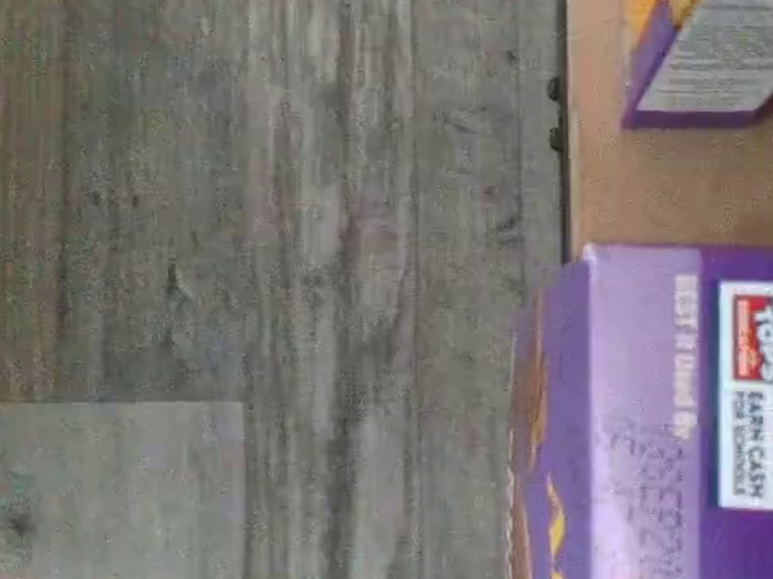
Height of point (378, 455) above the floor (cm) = 0.0
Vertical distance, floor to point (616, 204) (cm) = 6.9
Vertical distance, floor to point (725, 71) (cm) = 13.3
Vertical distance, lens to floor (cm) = 42.8
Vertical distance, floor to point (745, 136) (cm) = 7.2
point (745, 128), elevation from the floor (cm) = 7.2
